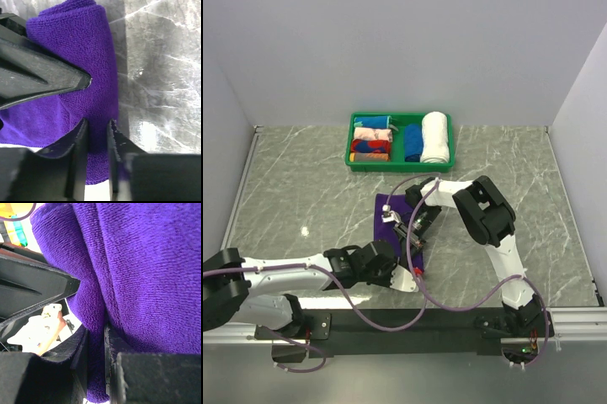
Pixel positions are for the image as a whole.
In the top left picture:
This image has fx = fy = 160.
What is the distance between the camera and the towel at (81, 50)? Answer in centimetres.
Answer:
12.3 centimetres
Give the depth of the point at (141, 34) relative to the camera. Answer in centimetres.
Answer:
13.7 centimetres
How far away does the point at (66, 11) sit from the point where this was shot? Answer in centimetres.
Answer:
11.4 centimetres
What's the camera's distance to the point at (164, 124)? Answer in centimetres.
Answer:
15.1 centimetres
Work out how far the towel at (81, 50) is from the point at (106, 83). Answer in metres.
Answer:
0.032 metres
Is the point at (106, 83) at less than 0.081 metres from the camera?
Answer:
no
